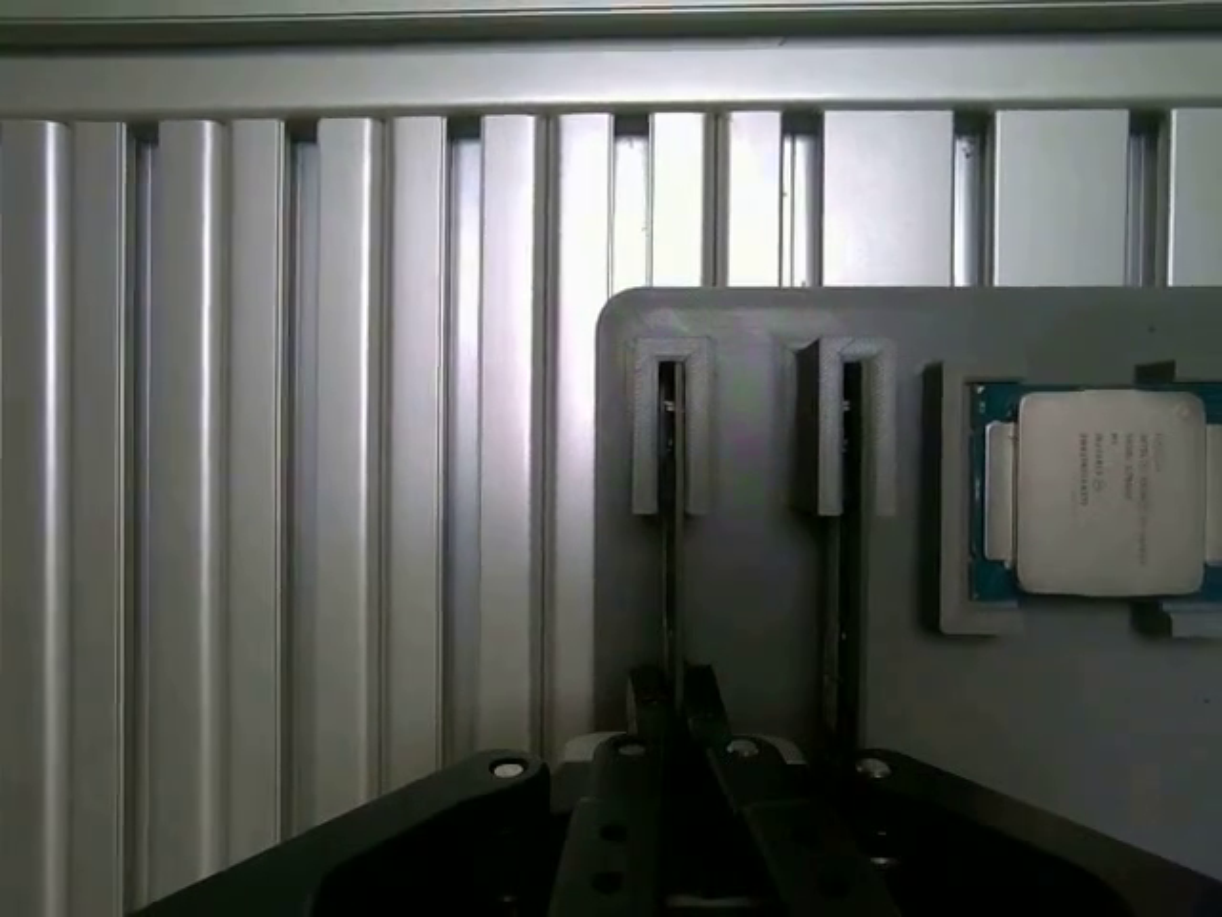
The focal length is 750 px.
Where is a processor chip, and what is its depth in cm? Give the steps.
Pixel: (1110, 488)
Opposite edges: (1110, 390), (1110, 595)
Size in pixels = 595 - 390 = 205 px
Real size ~ 4.2 cm
Depth = focal length * real size / size in pixels = 750 * 4.2 / 205 = 15.4 cm
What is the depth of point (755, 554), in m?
0.167
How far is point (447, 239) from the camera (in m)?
0.182
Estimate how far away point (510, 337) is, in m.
0.180
